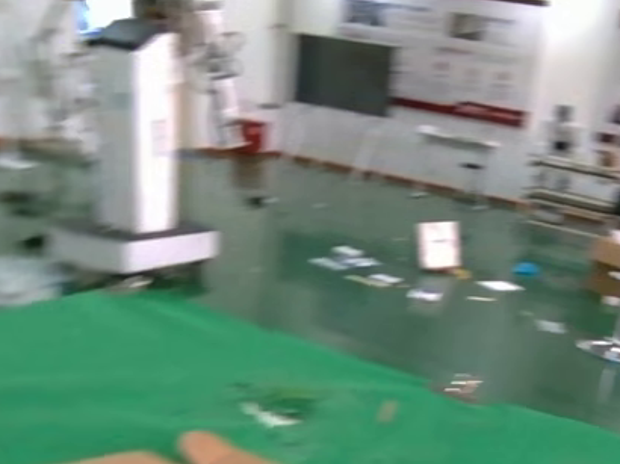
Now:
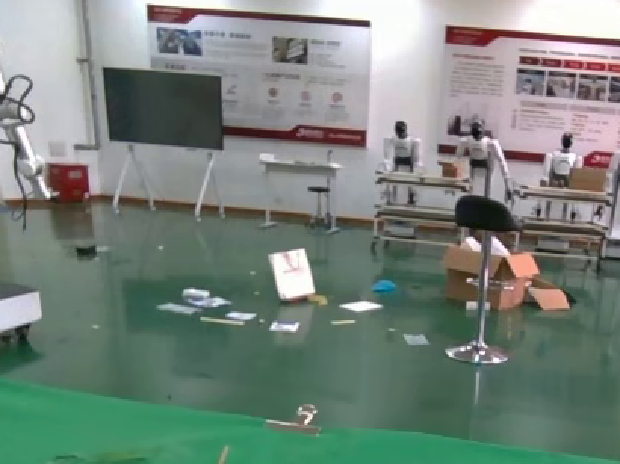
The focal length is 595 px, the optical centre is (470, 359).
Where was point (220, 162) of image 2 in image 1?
[383, 130]
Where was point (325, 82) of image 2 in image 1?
[494, 60]
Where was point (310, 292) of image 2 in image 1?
[455, 265]
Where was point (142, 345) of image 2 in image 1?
[293, 294]
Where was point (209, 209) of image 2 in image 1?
[367, 174]
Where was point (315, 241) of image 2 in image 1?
[460, 216]
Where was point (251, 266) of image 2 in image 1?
[397, 233]
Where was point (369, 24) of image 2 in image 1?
[548, 4]
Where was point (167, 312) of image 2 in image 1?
[317, 265]
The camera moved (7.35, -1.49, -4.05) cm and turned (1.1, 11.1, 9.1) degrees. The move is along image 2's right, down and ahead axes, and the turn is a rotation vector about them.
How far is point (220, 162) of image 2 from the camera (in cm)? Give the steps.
Match in image 1: (383, 130)
Lens distortion: small
Without the rotation = (383, 130) rotated by (-1.1, -11.1, -9.1) degrees = (225, 158)
Parallax in x = 225 − 220 = 5 px, too small to triangulate
Depth ≈ 511.9 cm
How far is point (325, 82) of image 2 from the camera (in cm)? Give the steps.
Match in image 1: (494, 60)
Lens distortion: small
Without the rotation = (494, 60) rotated by (-1.1, -11.1, -9.1) degrees = (331, 78)
Parallax in x = 331 − 325 = 6 px, too small to triangulate
Depth ≈ 486.8 cm
